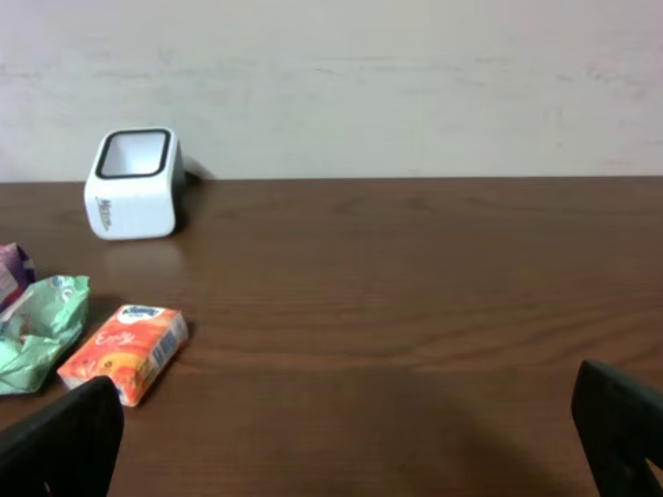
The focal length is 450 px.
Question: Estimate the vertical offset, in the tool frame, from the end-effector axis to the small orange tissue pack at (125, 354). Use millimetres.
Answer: 116 down

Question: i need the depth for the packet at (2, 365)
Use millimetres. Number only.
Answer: 280

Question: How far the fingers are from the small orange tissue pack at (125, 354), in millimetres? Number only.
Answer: 247

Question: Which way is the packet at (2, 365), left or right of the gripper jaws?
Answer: left

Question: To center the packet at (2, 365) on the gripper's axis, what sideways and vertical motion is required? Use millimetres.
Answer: 212 left, then 113 down

